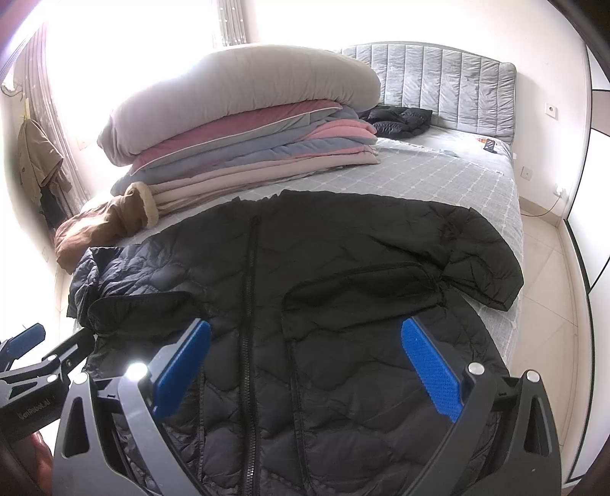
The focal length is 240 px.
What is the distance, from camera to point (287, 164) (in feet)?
2.519

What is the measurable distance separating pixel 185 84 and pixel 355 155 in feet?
2.110

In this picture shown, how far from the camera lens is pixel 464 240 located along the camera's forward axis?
0.370 meters

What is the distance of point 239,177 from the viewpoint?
73.9cm

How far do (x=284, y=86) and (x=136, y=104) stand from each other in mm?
458

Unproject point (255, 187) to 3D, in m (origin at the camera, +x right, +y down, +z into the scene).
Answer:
(-0.175, -0.236, 0.774)

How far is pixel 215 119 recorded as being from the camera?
0.597 m

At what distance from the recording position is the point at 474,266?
333mm

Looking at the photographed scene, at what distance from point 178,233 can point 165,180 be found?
0.841 ft

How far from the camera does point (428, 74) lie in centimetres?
121.1

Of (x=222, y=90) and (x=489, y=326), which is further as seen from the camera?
(x=222, y=90)

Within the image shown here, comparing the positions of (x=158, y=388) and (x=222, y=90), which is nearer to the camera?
(x=158, y=388)

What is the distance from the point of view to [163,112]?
19.65 inches

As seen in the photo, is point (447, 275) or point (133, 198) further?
point (133, 198)

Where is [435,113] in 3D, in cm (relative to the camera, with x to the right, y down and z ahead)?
(99.6, -109.9, 136.9)

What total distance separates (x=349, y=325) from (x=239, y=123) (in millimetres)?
669

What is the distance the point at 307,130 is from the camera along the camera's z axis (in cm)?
73.7
